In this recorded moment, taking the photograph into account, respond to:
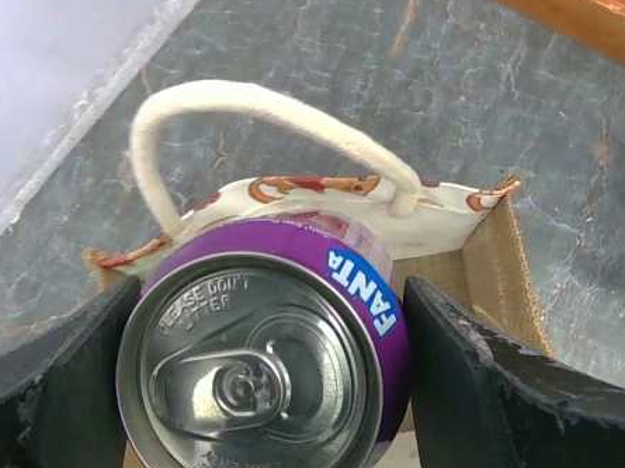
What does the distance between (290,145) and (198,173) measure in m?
0.076

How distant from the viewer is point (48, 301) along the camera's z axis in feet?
1.390

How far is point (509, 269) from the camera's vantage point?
0.852 feet

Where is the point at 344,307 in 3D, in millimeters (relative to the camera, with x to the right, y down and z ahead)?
(6, 14, 105)

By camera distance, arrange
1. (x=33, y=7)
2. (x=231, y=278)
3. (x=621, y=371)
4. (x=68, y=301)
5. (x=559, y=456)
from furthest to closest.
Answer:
(x=68, y=301) → (x=621, y=371) → (x=33, y=7) → (x=231, y=278) → (x=559, y=456)

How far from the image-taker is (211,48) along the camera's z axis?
450 millimetres

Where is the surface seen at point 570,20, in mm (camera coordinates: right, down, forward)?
(186, -154, 398)

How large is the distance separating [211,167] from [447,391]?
1.159ft

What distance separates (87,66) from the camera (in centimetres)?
41.1

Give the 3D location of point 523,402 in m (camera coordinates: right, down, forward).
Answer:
(0.027, 0.021, 0.072)

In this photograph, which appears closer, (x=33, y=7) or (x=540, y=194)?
(x=33, y=7)

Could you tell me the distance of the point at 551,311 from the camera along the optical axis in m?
0.383

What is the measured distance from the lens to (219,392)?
0.353ft

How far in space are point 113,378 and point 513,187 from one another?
19.6 cm

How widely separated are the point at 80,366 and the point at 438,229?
0.797ft

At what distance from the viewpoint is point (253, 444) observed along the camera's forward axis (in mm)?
108

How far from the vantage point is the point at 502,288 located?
0.268 m

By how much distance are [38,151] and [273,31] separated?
0.213m

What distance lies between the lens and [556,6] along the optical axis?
0.394m

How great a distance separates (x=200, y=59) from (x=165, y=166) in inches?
3.78

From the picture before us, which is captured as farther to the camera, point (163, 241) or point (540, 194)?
point (540, 194)

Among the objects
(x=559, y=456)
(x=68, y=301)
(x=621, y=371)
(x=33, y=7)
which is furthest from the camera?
(x=68, y=301)

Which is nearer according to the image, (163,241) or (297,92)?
(163,241)
